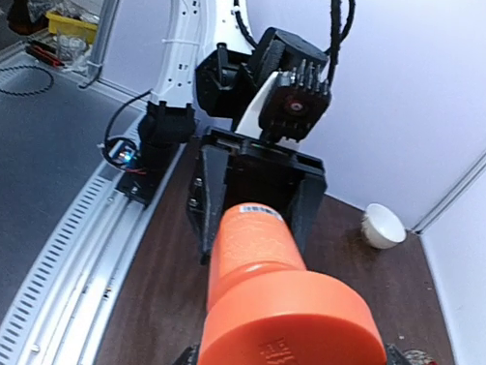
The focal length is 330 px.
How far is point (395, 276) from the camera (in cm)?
72.8
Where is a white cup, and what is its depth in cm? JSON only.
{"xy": [383, 229], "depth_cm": 78.1}
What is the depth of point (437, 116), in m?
0.754
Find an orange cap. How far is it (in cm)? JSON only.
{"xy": [293, 349], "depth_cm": 7.1}
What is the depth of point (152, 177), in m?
0.569
